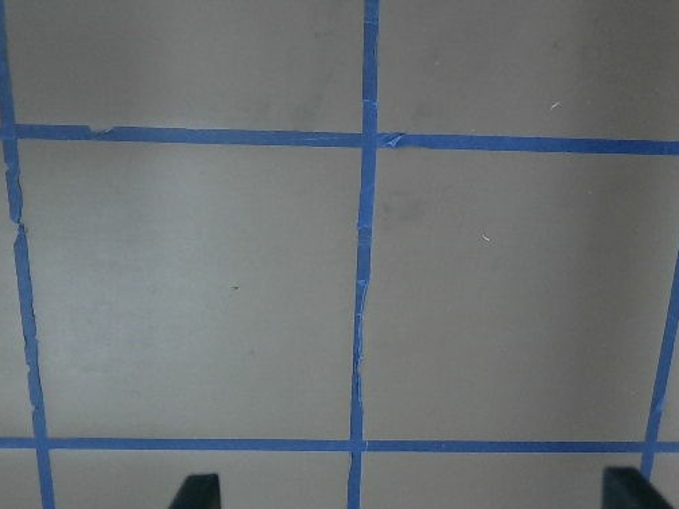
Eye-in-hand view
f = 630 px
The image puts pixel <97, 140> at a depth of forty-three centimetres.
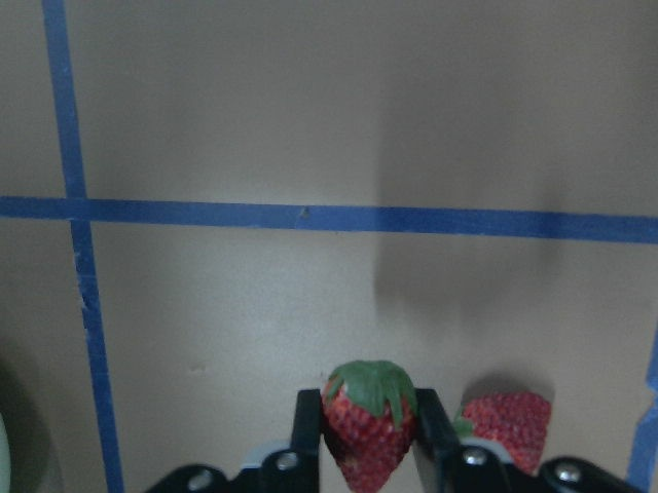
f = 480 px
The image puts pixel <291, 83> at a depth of eighteen centimetres.
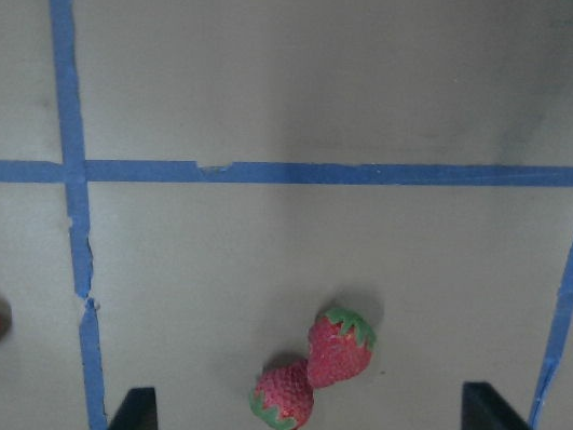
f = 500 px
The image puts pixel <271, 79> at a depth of twenty-one centimetres.
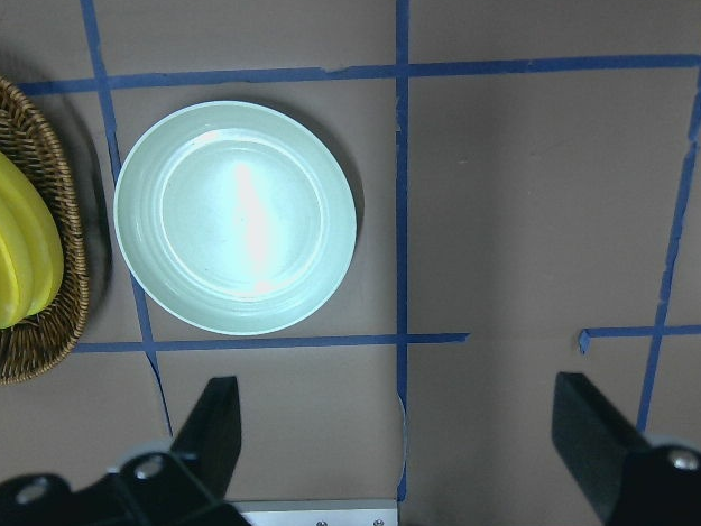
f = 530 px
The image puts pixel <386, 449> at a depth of fifty-three centimetres.
